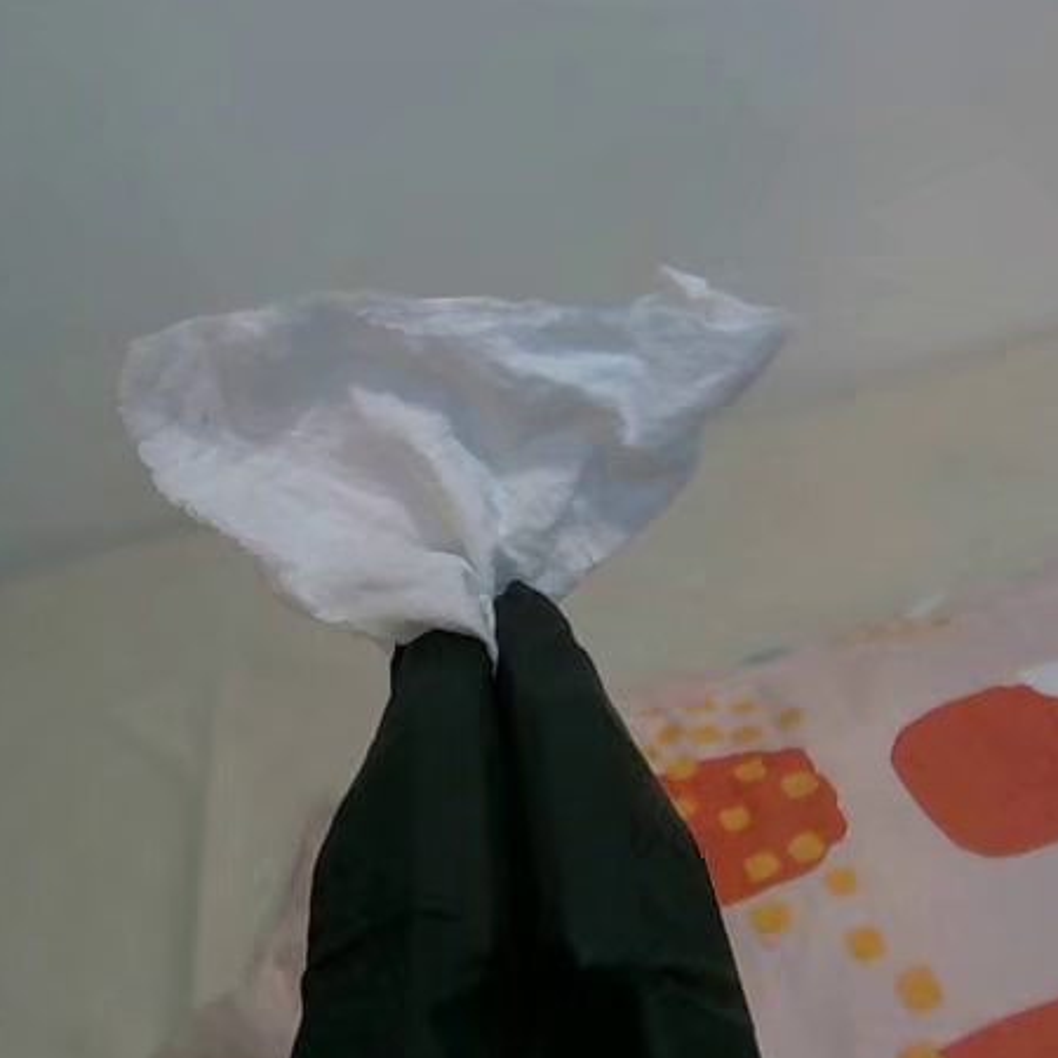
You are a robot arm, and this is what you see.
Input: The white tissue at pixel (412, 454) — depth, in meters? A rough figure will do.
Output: About 0.11 meters
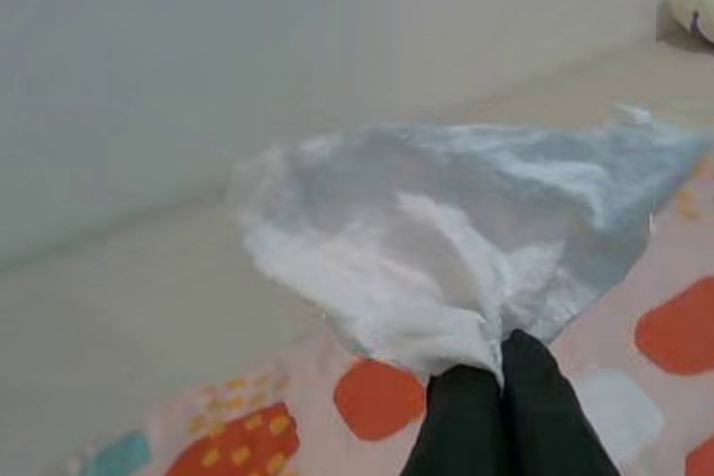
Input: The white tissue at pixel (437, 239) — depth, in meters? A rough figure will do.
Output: About 0.11 meters
